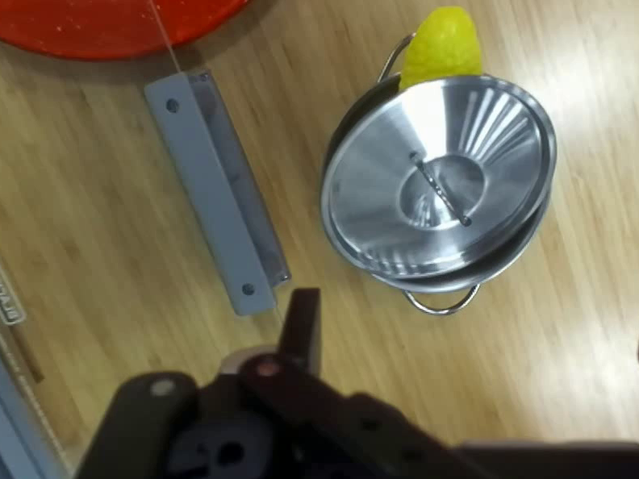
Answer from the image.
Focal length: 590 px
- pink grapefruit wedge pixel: No pink grapefruit wedge in view.
- depth to point (512,1): 334 millimetres.
- can see the lid: YES.
- deeper object, the can at (316,325) vs point (88,359): Not in frame.
- camera depth of point (433,39): 255 millimetres.
- pixel of the pot: (445,285)
